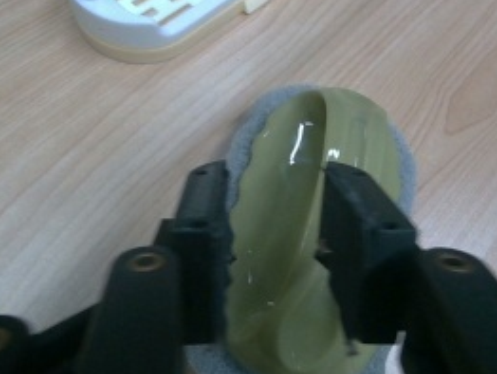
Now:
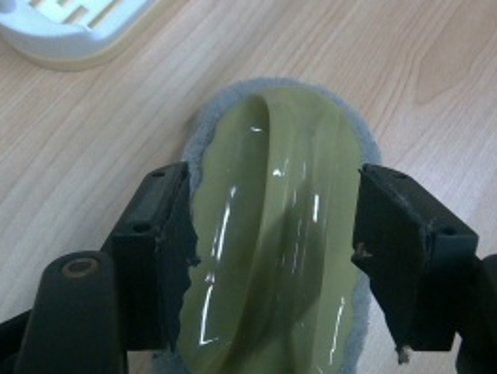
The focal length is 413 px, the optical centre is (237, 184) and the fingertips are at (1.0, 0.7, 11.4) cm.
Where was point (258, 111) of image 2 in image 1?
[312, 105]
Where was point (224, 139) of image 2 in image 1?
[275, 131]
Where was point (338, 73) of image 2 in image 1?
[375, 97]
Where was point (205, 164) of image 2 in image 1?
[256, 146]
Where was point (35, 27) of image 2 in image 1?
[113, 14]
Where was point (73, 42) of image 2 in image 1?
[144, 33]
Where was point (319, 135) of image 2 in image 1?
[370, 135]
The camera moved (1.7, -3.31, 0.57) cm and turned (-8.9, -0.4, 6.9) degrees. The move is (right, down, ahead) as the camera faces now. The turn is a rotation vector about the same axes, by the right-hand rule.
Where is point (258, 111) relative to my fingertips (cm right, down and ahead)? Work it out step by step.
Same point in image 1: (312, 105)
Lens distortion: small
Corrected for the turn = (312, 105) rotated by (8.9, 0.4, -6.9) degrees = (304, 27)
Disparity in y = 27 - 111 = -84 px
Pixels from centre = 27 - 184 = -157 px
Depth = (focal length × move down - pixels from centre × move ahead) / disparity = (413 × (-3.31) - (-157) × 0.57) / (-84) = (-1367.03 - (-89.49)) / (-84) = -1277.54 / (-84) = 15.2 cm
Right of the camera = (x - centre x) × depth / focal length = (258 - 237) × 15.2 / 413 = 0.8 cm
Down from the camera = (y - centre y) × depth / focal length = (111 - 184) × 15.2 / 413 = -2.7 cm
Offset = (right, down, depth) - fingertips = (0.8, -2.7, 15.2) - (1.0, 0.7, 11.4) = (-0.2, -3.4, 3.8) cm
Between the fingers? no
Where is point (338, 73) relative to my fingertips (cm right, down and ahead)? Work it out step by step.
Same point in image 1: (375, 97)
Lens distortion: small
Corrected for the turn = (375, 97) rotated by (8.9, 0.4, -6.9) degrees = (369, 10)
Disparity in y = 10 - 73 = -63 px
Pixels from centre = 10 - 184 = -174 px
Depth = (focal length × move down - pixels from centre × move ahead) / disparity = (413 × (-3.31) - (-174) × 0.57) / (-63) = (-1367.03 - (-99.18)) / (-63) = -1267.85 / (-63) = 20.1 cm
Right of the camera = (x - centre x) × depth / focal length = (338 - 237) × 20.1 / 413 = 4.9 cm
Down from the camera = (y - centre y) × depth / focal length = (73 - 184) × 20.1 / 413 = -5.4 cm
Offset = (right, down, depth) - fingertips = (4.9, -5.4, 20.1) - (1.0, 0.7, 11.4) = (3.9, -6.1, 8.7) cm
Between the fingers? no
